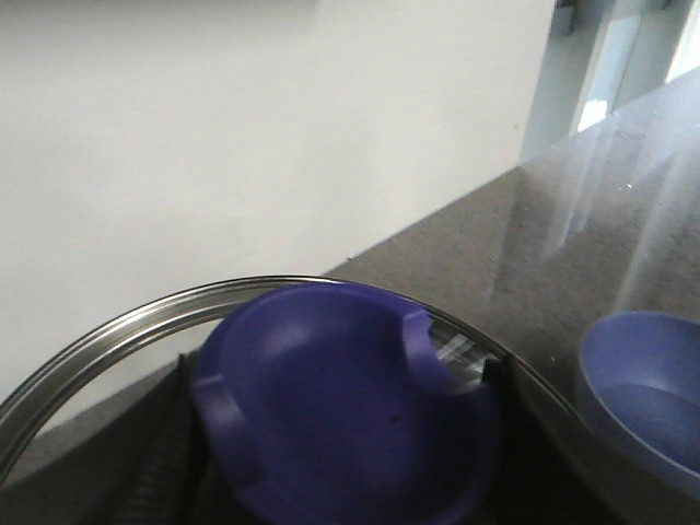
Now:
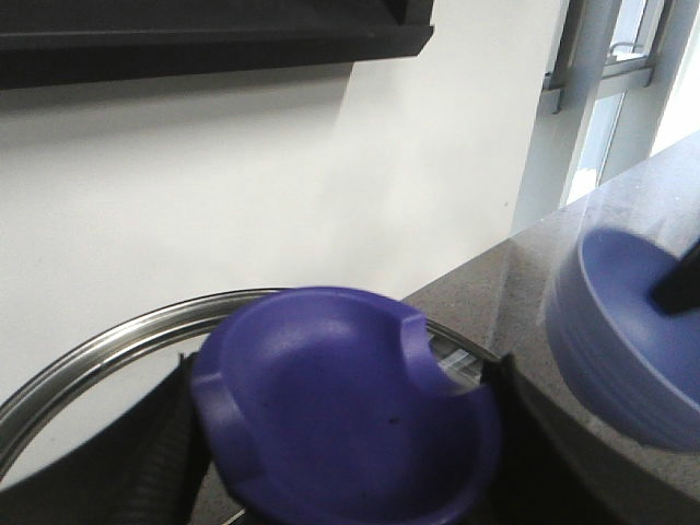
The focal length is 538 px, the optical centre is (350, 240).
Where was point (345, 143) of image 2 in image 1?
[336, 46]
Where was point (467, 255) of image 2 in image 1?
[472, 183]
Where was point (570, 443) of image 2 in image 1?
on the gripper
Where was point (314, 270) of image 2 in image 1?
[303, 197]
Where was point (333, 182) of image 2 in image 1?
[322, 93]
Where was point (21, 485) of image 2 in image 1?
on the gripper
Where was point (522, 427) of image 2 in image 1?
on the gripper
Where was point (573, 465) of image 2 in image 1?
on the gripper
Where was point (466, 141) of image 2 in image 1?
[476, 52]
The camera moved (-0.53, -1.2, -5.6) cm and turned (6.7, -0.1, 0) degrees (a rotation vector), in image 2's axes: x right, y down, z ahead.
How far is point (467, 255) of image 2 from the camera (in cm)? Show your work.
In image 1: (472, 183)
Lens distortion: small
Without the rotation = (472, 183) rotated by (-6.7, 0.1, 0) degrees = (472, 246)
Shift in y = 246 - 255 = -9 px, too small to triangulate
Estimated depth ≈ 77.5 cm
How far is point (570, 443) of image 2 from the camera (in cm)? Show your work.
In image 1: it moves with the camera, so can't triangulate
Estimated depth ≈ 8.0 cm
